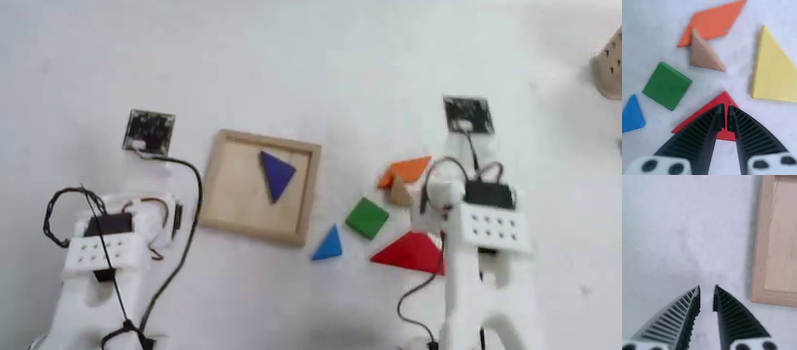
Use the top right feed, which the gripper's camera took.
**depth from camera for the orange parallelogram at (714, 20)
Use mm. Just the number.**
155

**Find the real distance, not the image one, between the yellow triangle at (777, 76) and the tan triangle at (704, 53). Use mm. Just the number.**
70

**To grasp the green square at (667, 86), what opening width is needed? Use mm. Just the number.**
34

